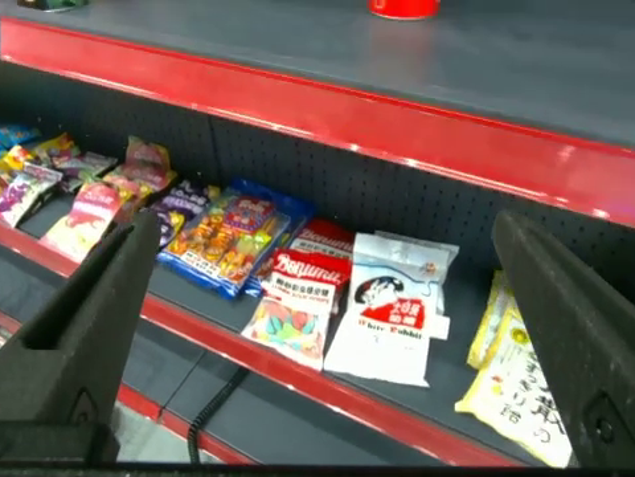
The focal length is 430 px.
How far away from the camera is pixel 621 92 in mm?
308

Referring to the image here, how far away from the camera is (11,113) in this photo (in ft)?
3.554

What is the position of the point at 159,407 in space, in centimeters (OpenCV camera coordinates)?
(-36.2, 38.8, 97.6)

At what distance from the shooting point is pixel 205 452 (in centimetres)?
94.5

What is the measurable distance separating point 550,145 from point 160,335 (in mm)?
1013

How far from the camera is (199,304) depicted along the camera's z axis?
681mm

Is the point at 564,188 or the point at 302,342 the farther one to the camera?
the point at 302,342

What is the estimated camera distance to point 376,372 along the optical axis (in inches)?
23.55

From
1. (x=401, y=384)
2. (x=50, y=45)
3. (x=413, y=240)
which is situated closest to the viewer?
(x=50, y=45)

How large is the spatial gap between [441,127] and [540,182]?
68mm

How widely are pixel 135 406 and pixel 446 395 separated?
29.86 inches

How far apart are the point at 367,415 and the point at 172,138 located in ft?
2.105

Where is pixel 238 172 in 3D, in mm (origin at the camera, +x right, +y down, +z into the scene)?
(-156, -129, 857)

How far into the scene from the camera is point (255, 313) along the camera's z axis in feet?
2.165

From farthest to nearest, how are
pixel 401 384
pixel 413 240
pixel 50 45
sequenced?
1. pixel 413 240
2. pixel 401 384
3. pixel 50 45

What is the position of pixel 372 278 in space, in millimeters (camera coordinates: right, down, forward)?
(83, 62, 663)

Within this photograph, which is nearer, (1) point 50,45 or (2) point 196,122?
(1) point 50,45

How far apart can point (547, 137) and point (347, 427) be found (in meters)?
0.830

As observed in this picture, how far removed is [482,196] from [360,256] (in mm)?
203

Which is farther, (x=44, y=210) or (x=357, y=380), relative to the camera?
(x=44, y=210)

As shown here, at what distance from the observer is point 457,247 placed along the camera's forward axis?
0.750m

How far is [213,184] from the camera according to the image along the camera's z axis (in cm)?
91.7

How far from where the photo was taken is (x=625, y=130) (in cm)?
26.5
